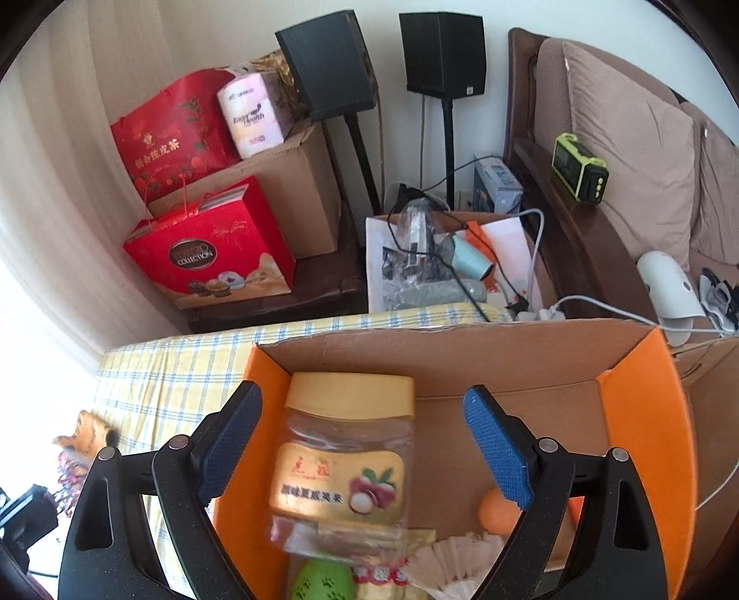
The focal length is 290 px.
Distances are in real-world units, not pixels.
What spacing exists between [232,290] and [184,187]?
9.59 inches

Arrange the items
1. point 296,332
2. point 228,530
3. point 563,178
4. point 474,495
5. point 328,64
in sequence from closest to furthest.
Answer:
1. point 228,530
2. point 474,495
3. point 296,332
4. point 328,64
5. point 563,178

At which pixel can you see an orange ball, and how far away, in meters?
(497,510), 0.135 meters

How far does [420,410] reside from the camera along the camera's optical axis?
222 millimetres

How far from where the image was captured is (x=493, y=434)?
0.270 feet

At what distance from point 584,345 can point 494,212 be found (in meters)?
0.567

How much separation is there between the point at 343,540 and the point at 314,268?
54.6cm

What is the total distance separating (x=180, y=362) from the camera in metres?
0.297

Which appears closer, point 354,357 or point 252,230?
point 354,357

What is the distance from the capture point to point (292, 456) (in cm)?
15.6

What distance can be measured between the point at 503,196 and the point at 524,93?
344 millimetres

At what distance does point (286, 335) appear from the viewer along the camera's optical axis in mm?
294

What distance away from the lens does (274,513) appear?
0.133 metres

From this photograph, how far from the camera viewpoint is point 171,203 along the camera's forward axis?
0.463m

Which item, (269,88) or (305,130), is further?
(305,130)

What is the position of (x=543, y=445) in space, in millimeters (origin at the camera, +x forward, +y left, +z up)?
(68, -56, -43)

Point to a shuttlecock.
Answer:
(455, 560)

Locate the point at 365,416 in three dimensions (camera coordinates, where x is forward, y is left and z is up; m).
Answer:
(0.166, -0.002, -0.067)

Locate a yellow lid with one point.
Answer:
[351,396]

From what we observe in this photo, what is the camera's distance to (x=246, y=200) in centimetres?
41.4
